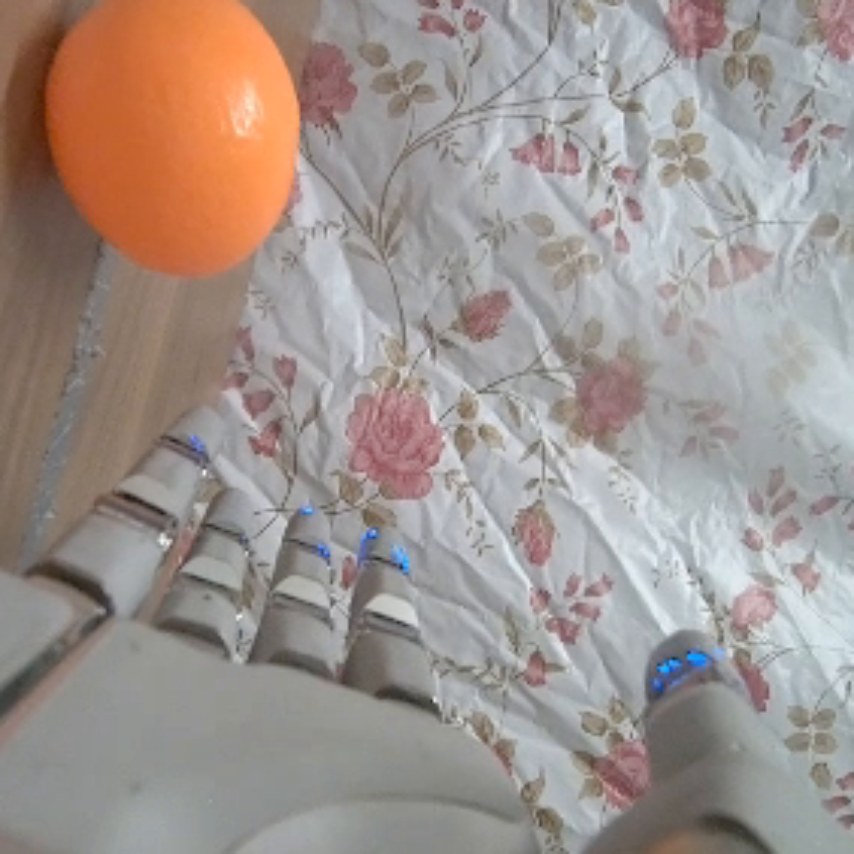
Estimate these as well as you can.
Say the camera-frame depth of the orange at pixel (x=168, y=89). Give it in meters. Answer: 0.180
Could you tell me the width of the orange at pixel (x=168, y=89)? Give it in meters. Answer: 0.071
